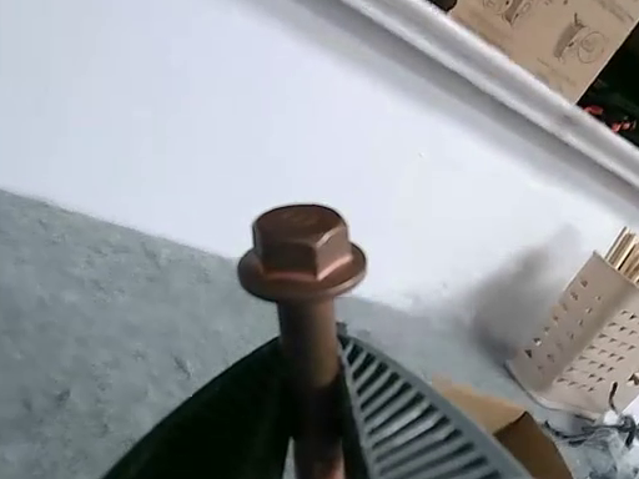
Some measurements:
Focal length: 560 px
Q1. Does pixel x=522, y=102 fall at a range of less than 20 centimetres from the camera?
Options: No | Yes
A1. No

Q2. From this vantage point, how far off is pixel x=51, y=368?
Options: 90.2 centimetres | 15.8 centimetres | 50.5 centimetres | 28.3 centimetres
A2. 28.3 centimetres

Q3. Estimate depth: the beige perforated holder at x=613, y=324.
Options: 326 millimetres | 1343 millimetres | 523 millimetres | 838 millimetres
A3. 523 millimetres

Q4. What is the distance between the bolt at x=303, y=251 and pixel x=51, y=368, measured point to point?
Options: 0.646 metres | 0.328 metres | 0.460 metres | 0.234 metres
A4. 0.234 metres

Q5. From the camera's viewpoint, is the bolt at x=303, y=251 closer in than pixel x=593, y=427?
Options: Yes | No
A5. Yes

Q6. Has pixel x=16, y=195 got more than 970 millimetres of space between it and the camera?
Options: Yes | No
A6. No

